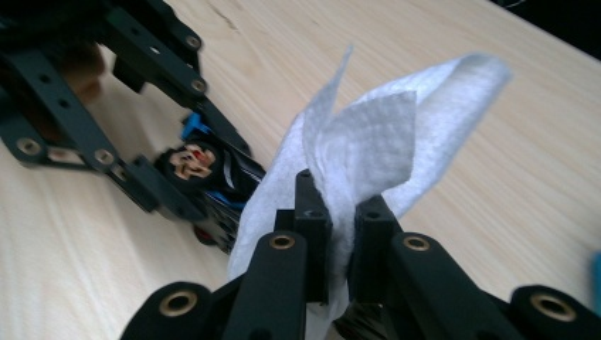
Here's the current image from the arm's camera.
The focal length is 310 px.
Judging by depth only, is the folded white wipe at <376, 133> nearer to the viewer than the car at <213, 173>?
Yep
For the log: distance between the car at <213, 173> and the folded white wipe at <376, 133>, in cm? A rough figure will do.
Looks like 7cm.
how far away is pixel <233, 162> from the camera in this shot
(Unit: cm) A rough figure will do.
It's about 13cm away.
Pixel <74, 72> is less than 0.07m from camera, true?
Nope
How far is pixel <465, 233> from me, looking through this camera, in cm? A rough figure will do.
Around 20cm.
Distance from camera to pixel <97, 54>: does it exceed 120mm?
Yep
